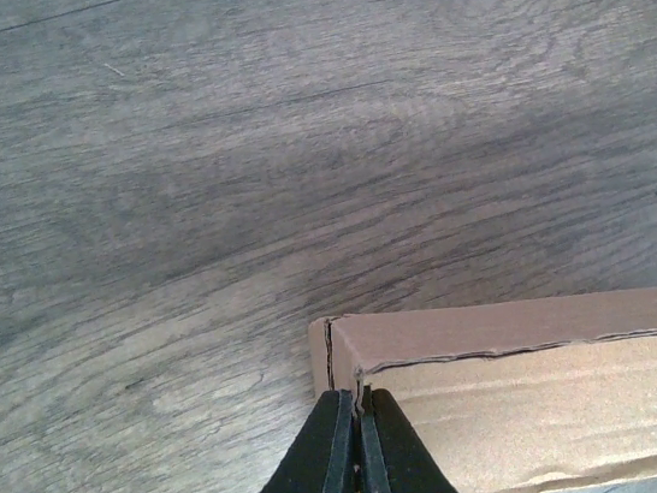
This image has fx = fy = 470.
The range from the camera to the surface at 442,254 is 224 mm.
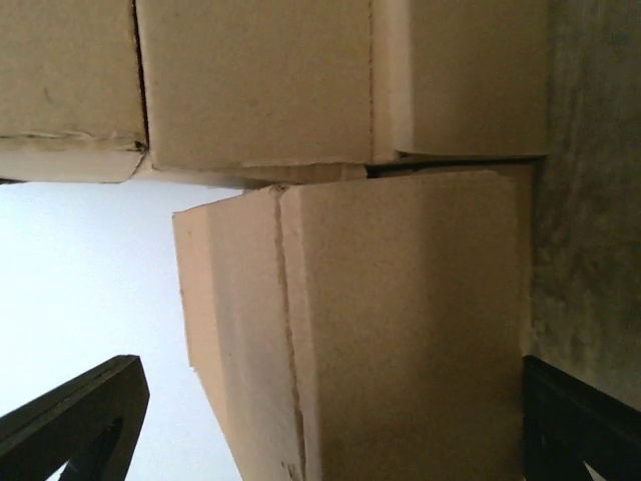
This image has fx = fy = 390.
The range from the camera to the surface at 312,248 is 71 mm.
